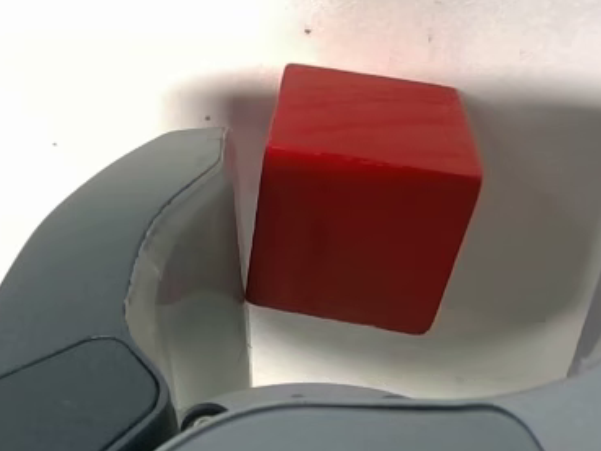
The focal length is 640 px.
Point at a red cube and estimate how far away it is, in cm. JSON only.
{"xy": [372, 175], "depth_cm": 10.9}
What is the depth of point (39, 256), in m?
0.088
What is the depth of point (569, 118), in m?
0.142
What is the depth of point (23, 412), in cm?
6.8
